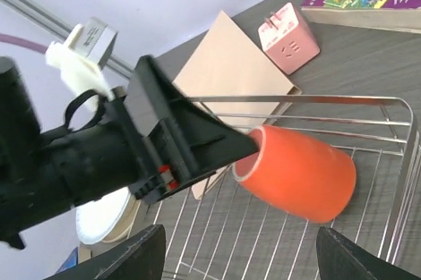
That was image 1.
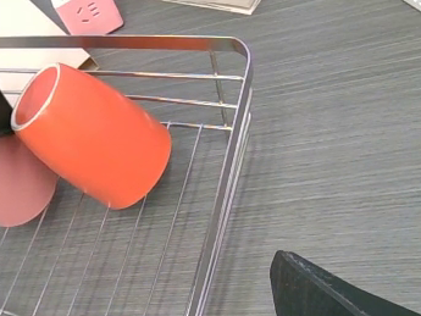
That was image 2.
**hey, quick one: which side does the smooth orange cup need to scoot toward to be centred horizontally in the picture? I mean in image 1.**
left

